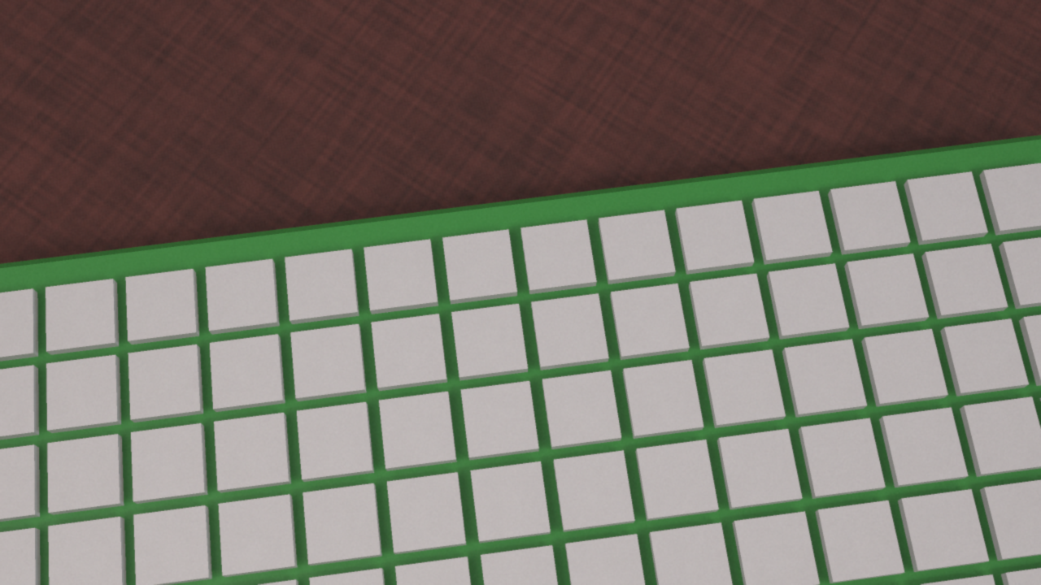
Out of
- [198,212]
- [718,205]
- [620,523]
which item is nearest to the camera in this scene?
[620,523]

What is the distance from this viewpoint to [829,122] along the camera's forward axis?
1.101ft

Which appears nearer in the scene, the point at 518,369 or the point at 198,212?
the point at 518,369

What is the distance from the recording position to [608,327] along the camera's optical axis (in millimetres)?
301

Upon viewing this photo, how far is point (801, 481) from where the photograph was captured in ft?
0.947

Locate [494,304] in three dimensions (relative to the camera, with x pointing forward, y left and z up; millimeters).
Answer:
(303, 6, -3)

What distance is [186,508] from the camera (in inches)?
11.21

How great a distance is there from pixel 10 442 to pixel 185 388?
0.138ft

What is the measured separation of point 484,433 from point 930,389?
103 mm

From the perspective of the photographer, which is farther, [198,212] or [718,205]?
[198,212]

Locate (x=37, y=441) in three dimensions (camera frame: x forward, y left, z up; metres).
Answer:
(0.293, 0.111, -0.034)

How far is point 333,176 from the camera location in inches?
13.05

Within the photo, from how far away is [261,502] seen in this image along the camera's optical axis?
28.5 cm

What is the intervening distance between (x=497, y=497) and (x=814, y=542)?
7.2 centimetres

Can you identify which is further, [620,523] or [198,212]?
[198,212]

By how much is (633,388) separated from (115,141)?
153 millimetres

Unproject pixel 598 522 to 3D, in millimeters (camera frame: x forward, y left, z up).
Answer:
(283, -18, -51)

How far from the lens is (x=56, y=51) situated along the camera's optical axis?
0.344m

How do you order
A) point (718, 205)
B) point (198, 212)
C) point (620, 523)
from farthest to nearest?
point (198, 212)
point (718, 205)
point (620, 523)

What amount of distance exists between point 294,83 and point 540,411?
116 mm

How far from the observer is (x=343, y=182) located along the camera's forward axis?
33.1 centimetres

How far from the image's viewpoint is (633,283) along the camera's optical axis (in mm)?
304

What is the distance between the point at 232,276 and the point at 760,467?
0.131 metres
